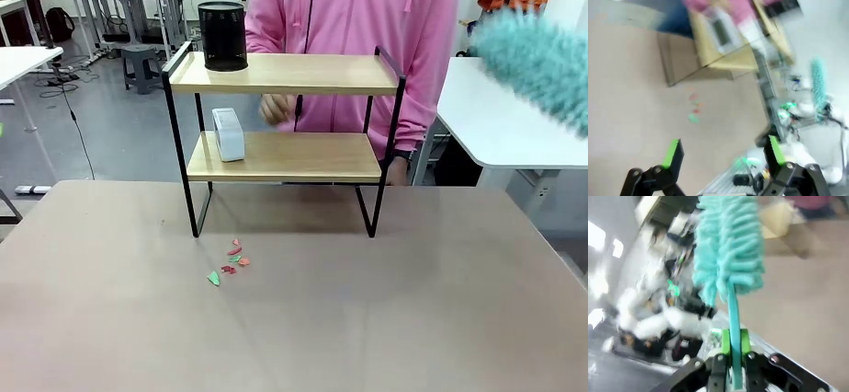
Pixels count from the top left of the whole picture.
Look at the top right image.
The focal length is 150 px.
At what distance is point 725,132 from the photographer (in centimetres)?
65.0

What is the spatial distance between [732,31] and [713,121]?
35.3 cm

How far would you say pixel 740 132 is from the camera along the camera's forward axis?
0.764 metres

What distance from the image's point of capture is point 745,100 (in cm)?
91.4

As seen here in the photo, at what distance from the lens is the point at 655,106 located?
0.395 metres

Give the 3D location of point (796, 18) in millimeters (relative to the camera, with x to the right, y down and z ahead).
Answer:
(1364, -1568, 2095)

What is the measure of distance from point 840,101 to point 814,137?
77.5 cm

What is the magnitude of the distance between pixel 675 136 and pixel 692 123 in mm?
88

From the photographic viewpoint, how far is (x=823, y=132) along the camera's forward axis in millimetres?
2086

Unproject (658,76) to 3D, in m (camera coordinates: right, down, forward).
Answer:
(-0.196, -0.092, 0.427)

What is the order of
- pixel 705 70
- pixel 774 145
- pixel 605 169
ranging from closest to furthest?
pixel 774 145 < pixel 605 169 < pixel 705 70

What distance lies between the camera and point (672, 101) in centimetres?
45.1

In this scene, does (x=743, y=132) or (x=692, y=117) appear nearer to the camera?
(x=692, y=117)

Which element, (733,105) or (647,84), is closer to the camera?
(647,84)

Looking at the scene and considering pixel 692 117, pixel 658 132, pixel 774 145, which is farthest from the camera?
pixel 692 117

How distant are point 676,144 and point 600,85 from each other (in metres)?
0.301

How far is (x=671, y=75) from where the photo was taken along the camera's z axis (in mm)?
474

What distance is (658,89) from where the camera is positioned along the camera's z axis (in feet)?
1.366

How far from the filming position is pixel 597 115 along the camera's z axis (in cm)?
25.1

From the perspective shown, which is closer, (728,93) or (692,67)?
(692,67)

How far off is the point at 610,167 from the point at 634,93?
200 millimetres

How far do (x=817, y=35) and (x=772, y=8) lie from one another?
2452 mm

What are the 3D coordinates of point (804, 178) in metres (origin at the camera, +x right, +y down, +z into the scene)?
(0.060, 0.052, 0.085)
